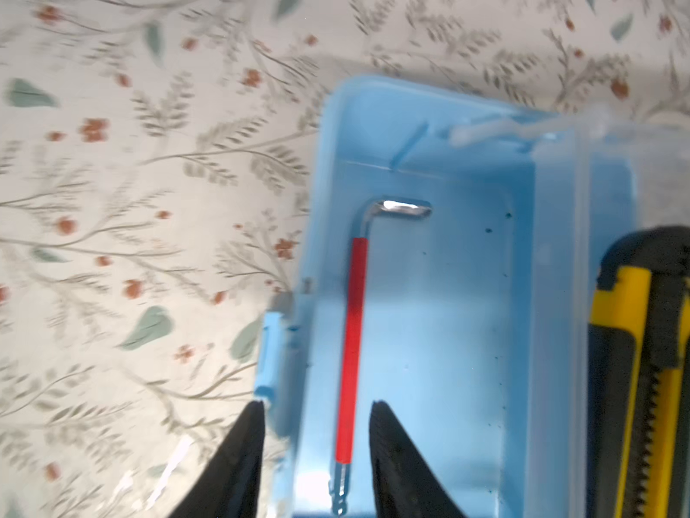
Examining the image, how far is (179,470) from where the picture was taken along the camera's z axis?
0.17m

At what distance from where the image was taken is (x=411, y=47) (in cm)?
21.9

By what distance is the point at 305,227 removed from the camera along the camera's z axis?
19.3 centimetres

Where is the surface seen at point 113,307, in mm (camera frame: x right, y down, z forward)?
(-143, 28, 167)

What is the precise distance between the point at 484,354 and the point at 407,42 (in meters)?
0.22

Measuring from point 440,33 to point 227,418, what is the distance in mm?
295

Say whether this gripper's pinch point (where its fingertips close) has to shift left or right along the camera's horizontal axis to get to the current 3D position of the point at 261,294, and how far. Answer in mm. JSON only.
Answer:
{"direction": "left", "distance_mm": 45}

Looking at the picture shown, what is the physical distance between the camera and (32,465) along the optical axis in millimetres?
152

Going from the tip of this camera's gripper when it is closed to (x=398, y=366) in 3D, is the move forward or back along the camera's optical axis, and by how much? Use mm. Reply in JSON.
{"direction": "forward", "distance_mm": 100}

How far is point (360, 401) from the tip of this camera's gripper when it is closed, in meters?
0.10

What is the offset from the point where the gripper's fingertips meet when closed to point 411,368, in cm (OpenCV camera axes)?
(5.2, 1.9, 10.1)

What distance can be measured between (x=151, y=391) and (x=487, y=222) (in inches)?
9.62

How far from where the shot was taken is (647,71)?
0.26 m

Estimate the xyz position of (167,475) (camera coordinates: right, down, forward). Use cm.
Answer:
(-10.6, 12.0, 16.5)

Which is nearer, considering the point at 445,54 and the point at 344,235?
the point at 344,235

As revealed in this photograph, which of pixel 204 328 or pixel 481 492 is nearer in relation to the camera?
pixel 204 328

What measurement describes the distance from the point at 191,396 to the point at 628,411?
0.683 ft

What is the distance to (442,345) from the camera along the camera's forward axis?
0.20m

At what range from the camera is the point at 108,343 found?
165 millimetres

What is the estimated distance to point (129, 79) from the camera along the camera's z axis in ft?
0.59

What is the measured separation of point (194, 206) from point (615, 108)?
327 mm

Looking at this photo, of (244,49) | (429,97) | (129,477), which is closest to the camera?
(429,97)

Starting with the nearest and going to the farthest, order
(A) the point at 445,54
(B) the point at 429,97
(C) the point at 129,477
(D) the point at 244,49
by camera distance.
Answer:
(B) the point at 429,97 → (C) the point at 129,477 → (D) the point at 244,49 → (A) the point at 445,54

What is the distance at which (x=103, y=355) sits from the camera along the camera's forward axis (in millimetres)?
164

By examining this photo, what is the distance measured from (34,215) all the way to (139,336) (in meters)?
0.10

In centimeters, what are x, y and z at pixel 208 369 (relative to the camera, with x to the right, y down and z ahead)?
(-8.6, 6.4, 17.4)

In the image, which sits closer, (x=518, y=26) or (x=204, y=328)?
(x=204, y=328)
